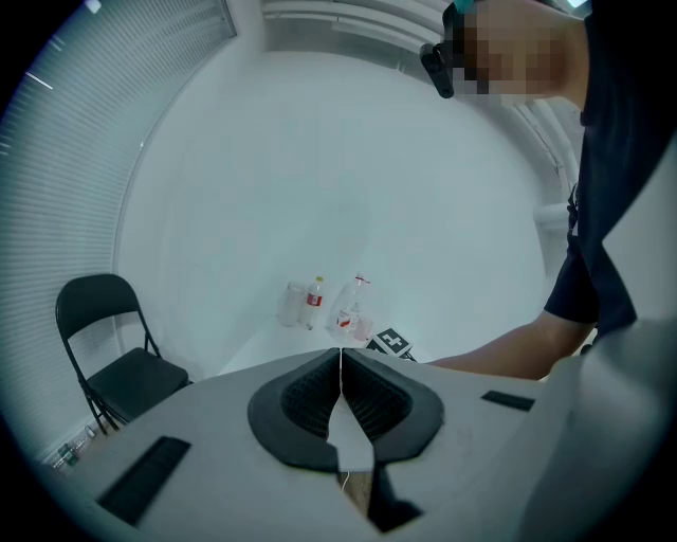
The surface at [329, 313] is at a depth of 76 cm.
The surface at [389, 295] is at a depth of 76 cm.
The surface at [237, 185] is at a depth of 65 cm.
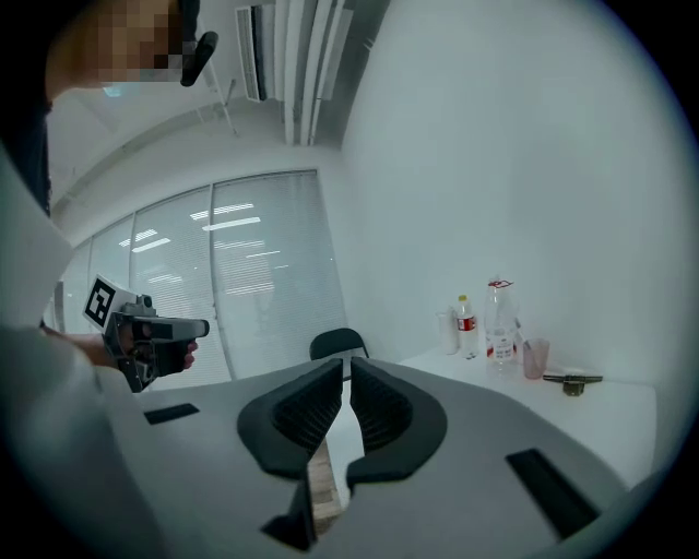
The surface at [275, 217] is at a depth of 141 cm.
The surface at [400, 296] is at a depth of 98 cm.
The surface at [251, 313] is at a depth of 125 cm.
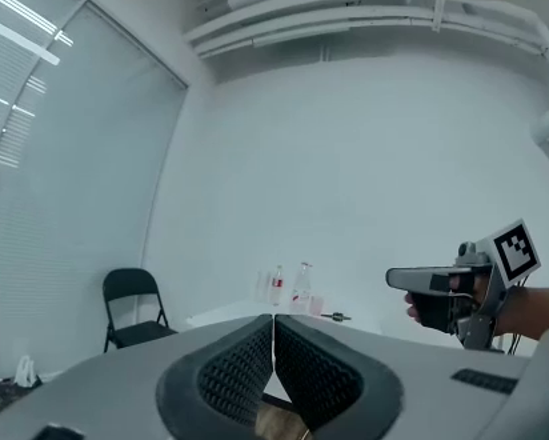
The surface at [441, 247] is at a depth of 93 cm.
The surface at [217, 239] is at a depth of 146 cm.
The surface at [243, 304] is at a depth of 111 cm.
